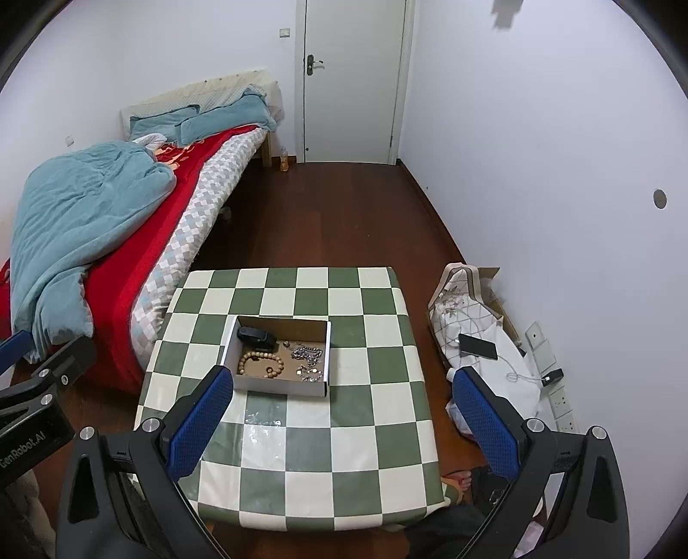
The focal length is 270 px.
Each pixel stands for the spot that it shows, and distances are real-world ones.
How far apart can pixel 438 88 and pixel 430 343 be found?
1556 mm

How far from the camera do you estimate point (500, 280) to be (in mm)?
984

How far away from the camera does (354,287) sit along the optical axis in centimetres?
62.7

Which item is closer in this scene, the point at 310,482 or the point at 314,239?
the point at 310,482

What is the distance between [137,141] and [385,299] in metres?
2.122

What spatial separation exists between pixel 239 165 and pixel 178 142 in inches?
31.53

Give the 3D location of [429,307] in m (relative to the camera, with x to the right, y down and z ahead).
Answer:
(0.337, 0.059, 0.992)

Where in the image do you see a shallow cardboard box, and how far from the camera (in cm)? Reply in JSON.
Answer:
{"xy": [284, 387], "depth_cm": 41.6}

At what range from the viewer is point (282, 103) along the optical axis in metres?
1.776

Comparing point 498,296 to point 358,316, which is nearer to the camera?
point 358,316

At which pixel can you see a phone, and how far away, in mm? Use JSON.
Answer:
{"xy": [477, 345], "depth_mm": 802}

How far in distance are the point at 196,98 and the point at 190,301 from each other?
2.081 meters

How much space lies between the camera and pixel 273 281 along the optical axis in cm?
62.5

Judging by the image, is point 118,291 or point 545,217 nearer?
point 118,291

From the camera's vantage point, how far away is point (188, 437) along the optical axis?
0.067 meters

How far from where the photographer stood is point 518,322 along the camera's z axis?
855 mm

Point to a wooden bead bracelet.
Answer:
[260,363]

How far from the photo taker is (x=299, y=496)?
322 mm

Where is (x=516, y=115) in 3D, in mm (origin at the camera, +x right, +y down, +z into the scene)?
(683, -694, 699)

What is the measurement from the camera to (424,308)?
117.6 centimetres
